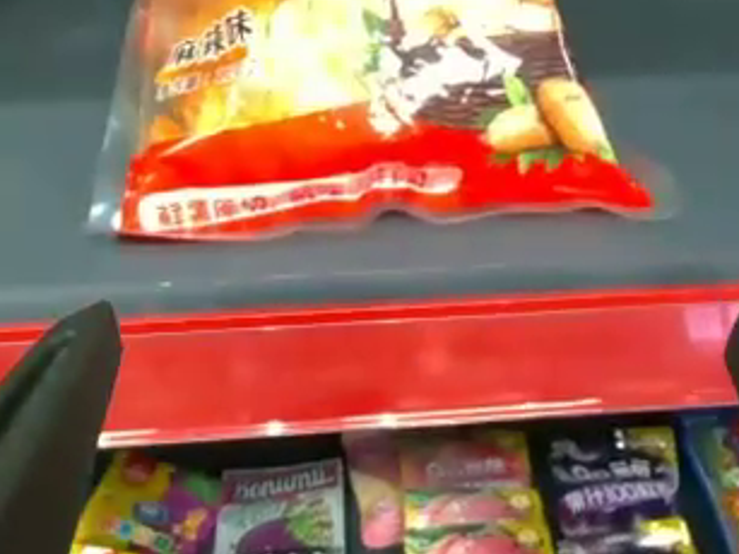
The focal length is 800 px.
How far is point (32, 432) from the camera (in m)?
0.10
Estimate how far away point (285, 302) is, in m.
0.24
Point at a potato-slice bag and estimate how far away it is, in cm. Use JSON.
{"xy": [371, 68], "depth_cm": 24.7}
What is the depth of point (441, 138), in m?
0.25
